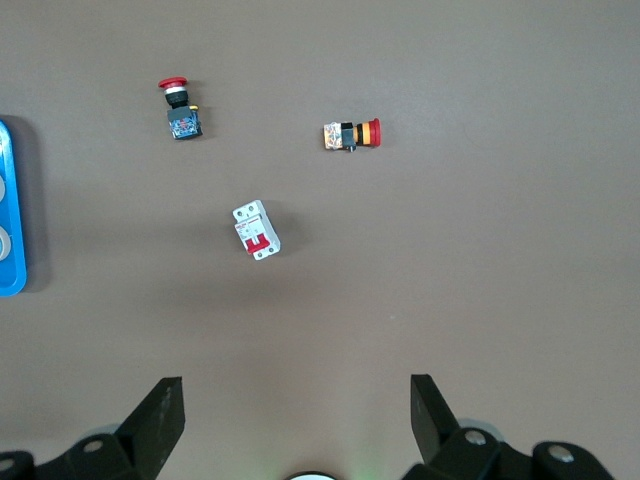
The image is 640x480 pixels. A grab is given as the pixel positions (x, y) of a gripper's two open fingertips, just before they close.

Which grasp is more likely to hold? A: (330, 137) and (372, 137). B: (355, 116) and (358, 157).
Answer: B

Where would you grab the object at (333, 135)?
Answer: [[349, 115], [353, 159]]

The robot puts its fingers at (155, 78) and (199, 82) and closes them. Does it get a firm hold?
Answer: Yes

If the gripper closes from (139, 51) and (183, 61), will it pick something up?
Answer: No

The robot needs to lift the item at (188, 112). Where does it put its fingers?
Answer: [[165, 113], [206, 105]]

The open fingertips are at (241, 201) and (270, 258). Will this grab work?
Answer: Yes

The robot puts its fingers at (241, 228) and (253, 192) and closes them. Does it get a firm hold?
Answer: No

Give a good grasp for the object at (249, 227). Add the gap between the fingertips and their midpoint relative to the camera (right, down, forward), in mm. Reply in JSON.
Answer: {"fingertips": [[240, 201], [272, 258]], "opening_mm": 90, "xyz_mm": [-91, -16, 541]}

